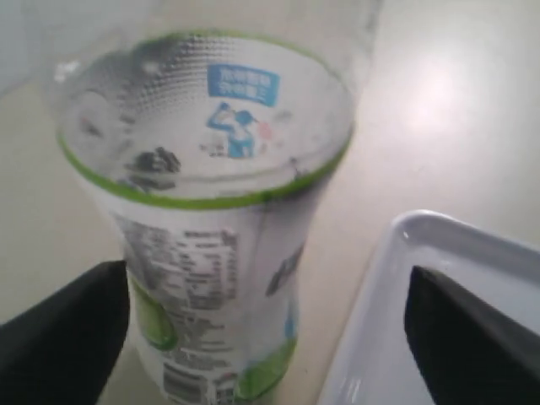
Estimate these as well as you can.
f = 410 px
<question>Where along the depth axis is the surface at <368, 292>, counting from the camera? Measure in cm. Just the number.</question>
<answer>22</answer>
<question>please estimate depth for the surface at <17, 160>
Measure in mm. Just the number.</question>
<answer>279</answer>
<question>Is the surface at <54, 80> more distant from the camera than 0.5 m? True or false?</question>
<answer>False.</answer>
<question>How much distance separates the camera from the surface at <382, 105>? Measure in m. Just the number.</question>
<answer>0.36</answer>
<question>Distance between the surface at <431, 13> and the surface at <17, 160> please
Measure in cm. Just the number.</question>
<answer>47</answer>
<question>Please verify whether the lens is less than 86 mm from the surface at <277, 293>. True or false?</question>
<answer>False.</answer>
